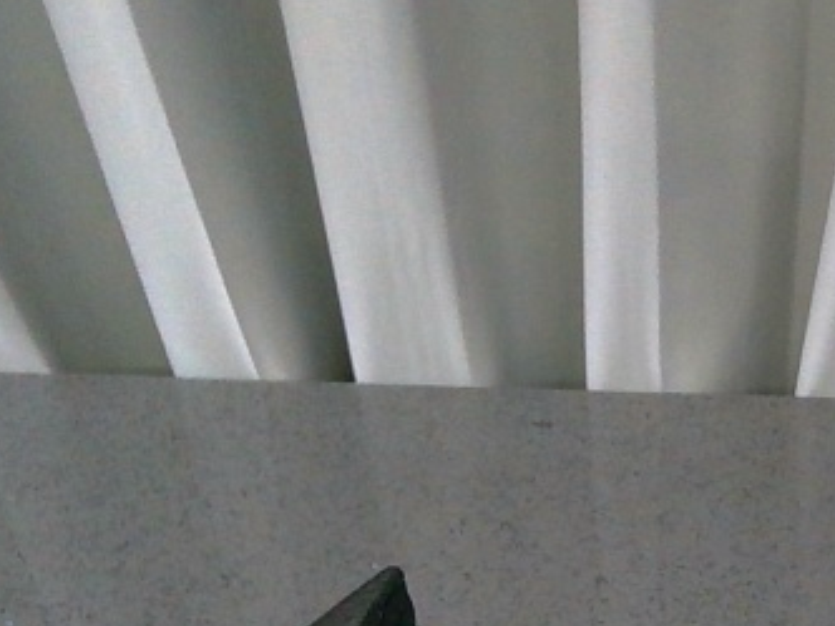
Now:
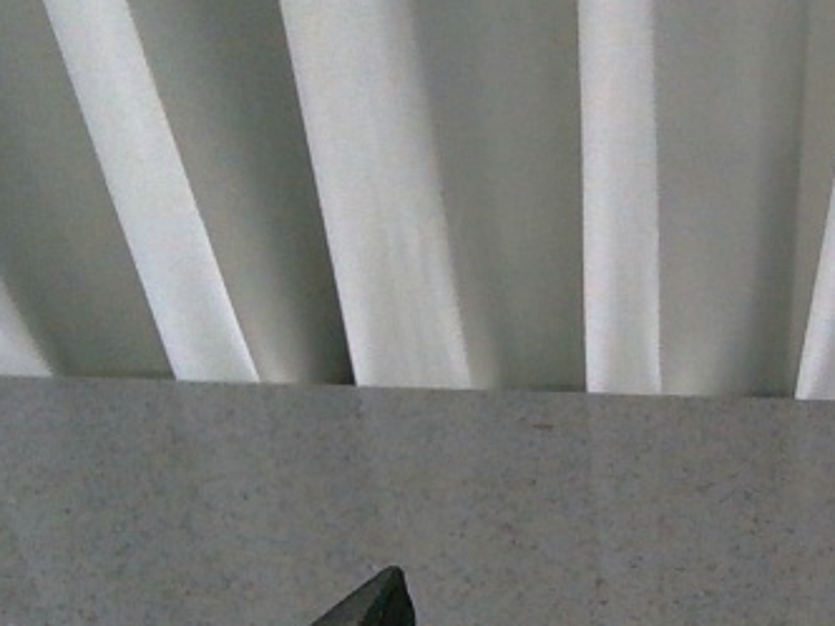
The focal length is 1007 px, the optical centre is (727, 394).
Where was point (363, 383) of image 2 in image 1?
[362, 380]
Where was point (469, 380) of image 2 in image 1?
[468, 378]
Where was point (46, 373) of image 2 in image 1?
[45, 370]
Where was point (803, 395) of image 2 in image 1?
[804, 393]
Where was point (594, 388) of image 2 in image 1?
[594, 386]
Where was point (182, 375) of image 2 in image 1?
[181, 373]
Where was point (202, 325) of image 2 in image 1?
[201, 323]
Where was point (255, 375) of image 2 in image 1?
[254, 373]
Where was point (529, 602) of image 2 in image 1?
[529, 600]
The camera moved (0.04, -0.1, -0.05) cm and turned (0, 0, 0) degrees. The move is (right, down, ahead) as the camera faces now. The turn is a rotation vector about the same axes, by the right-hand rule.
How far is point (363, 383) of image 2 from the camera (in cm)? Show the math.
In image 1: (362, 380)
Lens distortion: small
Corrected for the turn = (362, 380) rotated by (0, 0, 0) degrees = (362, 380)
Parallax in y = 380 − 383 = -3 px, too small to triangulate
Depth by eye ≈ 65.8 cm
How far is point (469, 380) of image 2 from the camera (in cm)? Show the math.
In image 1: (468, 378)
Lens distortion: small
Corrected for the turn = (468, 378) rotated by (0, 0, 0) degrees = (468, 378)
Parallax in y = 378 − 380 = -2 px, too small to triangulate
Depth by eye ≈ 65.0 cm
